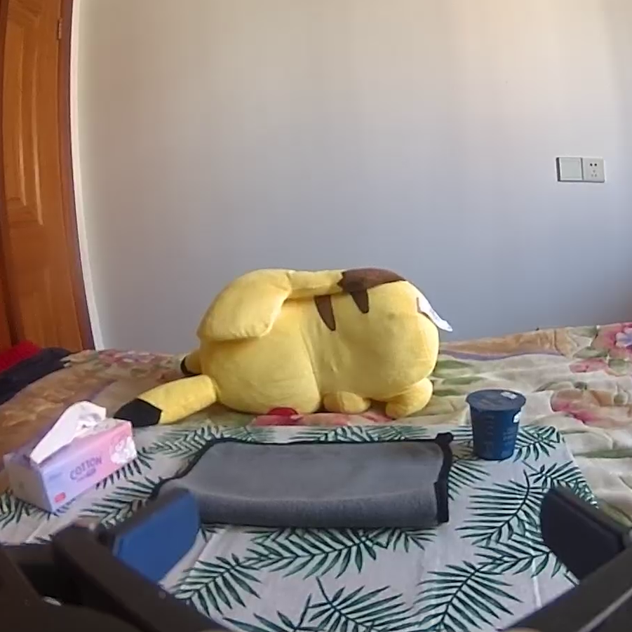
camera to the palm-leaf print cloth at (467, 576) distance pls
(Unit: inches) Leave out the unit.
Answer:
15.2
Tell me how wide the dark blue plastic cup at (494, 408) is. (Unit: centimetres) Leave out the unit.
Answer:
5.3
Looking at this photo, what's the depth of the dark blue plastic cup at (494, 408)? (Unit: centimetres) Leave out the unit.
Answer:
56.0
